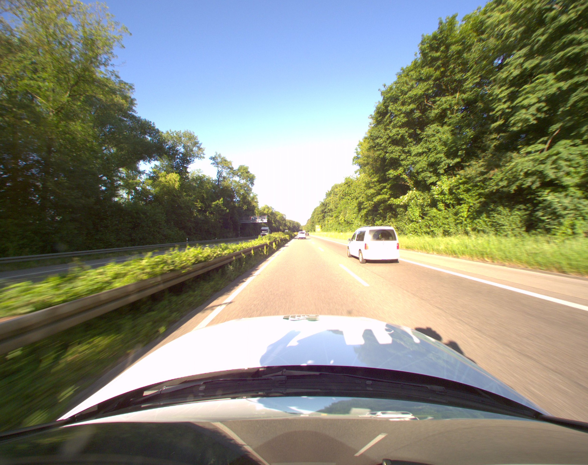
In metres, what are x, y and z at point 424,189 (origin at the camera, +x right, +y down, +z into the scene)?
(12.84, -4.20, 22.40)

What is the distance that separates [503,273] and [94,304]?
1077 centimetres

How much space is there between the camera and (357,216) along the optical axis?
142ft

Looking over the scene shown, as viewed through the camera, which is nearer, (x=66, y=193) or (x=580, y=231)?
(x=580, y=231)

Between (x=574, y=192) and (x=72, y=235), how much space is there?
31.6 m

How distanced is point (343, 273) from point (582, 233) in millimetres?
11223

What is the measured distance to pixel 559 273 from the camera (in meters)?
7.28

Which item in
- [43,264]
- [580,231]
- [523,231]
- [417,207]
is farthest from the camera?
[417,207]

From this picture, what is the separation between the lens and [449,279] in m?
6.76

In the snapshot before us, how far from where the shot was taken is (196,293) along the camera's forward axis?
515 cm

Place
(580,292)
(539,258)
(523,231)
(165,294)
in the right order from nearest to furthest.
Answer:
(165,294)
(580,292)
(539,258)
(523,231)

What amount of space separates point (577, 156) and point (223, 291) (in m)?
15.6

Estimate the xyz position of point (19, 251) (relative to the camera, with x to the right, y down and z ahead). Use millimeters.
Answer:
(-18270, 1321, 14438)

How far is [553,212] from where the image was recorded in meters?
10.5

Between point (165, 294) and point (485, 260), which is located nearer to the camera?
point (165, 294)

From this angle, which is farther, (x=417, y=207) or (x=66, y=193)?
(x=417, y=207)

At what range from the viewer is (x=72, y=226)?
58.1 ft

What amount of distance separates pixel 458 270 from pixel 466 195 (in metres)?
10.9

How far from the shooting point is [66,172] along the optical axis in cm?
1737

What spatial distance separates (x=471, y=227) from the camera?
15.8 meters

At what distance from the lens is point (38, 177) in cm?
1818

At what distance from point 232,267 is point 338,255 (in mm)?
8175

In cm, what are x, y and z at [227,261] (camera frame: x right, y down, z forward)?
(-260, 110, 812)
